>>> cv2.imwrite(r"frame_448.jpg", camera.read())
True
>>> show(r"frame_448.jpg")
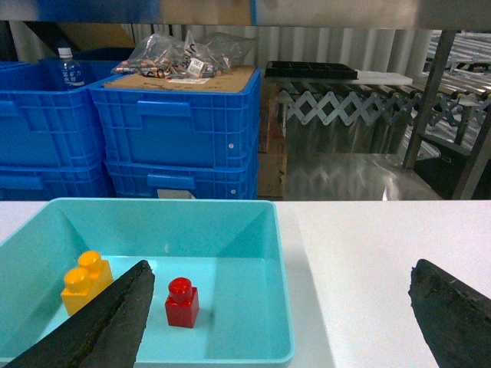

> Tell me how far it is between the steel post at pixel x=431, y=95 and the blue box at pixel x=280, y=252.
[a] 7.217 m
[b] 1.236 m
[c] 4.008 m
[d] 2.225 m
[b]
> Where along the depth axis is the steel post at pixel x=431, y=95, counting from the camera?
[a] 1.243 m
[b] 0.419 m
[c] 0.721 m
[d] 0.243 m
[a]
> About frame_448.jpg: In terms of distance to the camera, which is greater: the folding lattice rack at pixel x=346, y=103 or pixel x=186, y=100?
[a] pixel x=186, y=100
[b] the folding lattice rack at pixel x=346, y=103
[b]
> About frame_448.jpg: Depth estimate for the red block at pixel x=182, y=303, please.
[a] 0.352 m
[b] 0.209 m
[a]
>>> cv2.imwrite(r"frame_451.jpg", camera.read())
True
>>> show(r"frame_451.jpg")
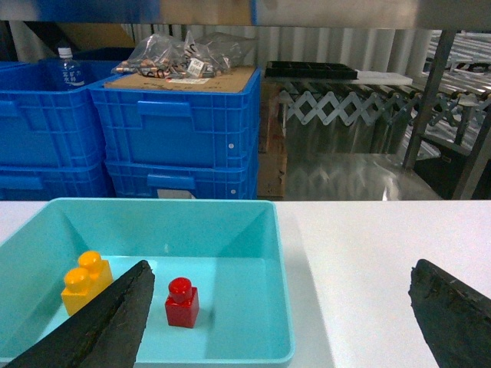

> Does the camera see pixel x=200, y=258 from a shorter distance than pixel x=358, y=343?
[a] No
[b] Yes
[a]
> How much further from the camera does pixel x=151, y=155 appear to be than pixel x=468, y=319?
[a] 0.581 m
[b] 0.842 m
[a]
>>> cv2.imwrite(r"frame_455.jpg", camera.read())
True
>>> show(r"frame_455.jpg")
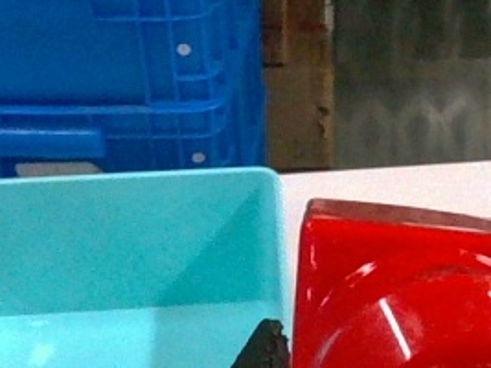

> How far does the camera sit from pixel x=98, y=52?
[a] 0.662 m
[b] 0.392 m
[a]
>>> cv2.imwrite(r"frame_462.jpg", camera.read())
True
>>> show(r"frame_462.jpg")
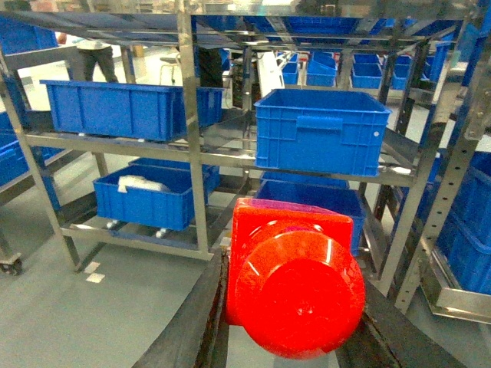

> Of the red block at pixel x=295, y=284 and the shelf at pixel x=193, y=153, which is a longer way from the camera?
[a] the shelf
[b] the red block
[a]
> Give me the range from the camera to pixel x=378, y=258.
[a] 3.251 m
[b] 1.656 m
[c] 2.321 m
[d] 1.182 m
[d]
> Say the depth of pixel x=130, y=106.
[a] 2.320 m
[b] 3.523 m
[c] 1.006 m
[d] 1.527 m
[c]
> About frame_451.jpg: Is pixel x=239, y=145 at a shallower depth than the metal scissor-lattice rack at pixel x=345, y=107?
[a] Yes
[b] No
[a]
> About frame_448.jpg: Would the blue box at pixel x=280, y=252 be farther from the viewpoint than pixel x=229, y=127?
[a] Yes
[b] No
[b]
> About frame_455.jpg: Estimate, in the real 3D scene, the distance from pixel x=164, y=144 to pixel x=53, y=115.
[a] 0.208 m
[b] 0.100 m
[b]
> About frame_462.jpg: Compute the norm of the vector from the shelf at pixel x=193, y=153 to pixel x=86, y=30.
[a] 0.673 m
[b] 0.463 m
[a]
